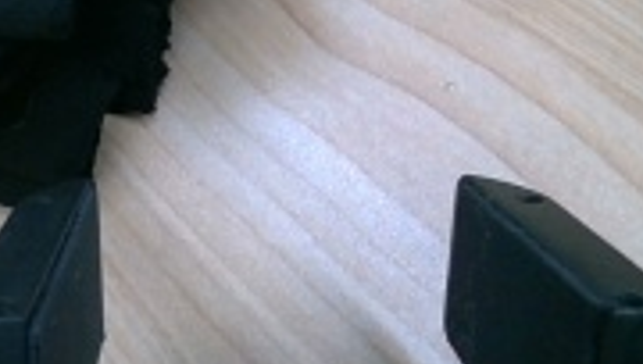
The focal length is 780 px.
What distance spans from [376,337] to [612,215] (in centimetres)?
4.7

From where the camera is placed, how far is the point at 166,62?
0.14 metres

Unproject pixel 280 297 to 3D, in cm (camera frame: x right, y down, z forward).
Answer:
(-0.7, 1.9, 12.7)

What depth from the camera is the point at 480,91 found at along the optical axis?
149 millimetres

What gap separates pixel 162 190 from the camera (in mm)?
133

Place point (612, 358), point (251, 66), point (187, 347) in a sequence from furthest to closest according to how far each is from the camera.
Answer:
1. point (251, 66)
2. point (187, 347)
3. point (612, 358)

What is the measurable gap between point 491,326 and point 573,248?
1.4 centimetres

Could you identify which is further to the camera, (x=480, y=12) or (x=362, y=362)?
(x=480, y=12)

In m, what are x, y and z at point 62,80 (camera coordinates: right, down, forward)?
(-0.045, -0.018, 0.130)

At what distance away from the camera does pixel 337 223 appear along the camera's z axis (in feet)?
0.44

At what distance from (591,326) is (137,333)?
7.3 cm

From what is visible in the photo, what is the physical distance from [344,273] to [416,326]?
14mm

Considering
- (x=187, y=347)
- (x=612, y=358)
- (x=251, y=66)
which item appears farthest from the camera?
(x=251, y=66)

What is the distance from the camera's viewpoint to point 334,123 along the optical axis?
143mm

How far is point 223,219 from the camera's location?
13.2cm

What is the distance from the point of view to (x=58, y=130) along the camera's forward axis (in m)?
0.13

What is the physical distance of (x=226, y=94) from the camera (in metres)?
0.14

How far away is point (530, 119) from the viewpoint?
0.482ft

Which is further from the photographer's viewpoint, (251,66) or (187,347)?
(251,66)

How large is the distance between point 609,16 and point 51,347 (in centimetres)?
13.0

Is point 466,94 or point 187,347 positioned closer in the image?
point 187,347

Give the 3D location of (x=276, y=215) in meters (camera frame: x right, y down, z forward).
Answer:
(-0.008, 0.006, 0.134)
